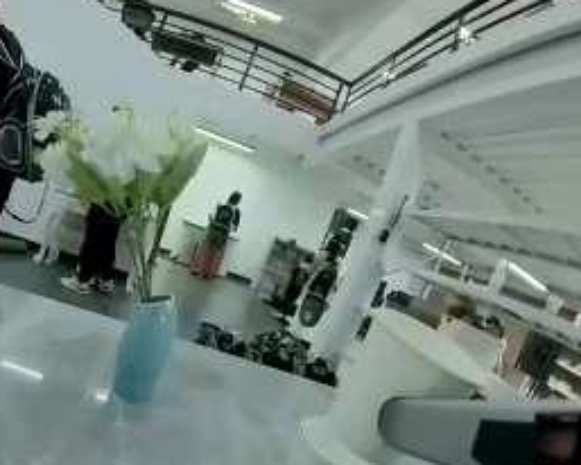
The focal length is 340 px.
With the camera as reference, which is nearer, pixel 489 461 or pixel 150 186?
pixel 489 461

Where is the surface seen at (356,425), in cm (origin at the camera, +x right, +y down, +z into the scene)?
(4.1, 10.4, 17.3)

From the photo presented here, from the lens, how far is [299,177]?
18.291 ft

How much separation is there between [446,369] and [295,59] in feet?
18.72

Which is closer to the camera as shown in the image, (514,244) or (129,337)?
(129,337)

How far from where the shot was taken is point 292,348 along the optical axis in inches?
107.73

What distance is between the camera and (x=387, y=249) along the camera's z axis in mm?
2936

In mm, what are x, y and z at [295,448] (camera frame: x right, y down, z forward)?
(10, 169, 239)

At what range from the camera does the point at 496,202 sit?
4.15m

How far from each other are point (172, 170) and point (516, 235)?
7.713ft

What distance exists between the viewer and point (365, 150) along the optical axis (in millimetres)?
4391

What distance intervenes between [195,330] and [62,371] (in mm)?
2480

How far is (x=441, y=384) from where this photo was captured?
155 mm

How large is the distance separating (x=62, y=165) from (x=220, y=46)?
18.157 feet

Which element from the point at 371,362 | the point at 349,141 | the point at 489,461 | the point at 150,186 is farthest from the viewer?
the point at 349,141

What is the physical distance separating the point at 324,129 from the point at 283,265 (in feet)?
6.76

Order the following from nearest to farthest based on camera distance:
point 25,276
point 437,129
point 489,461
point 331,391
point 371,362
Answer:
point 489,461 → point 371,362 → point 331,391 → point 25,276 → point 437,129

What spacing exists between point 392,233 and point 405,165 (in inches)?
23.88

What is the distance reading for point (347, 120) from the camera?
4.50 meters

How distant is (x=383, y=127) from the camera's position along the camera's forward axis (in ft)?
12.00

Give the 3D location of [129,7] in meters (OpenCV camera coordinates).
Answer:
(-2.129, -3.470, 4.519)

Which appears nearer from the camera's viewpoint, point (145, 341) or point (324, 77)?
point (145, 341)

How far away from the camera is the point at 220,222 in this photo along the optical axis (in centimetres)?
498.8
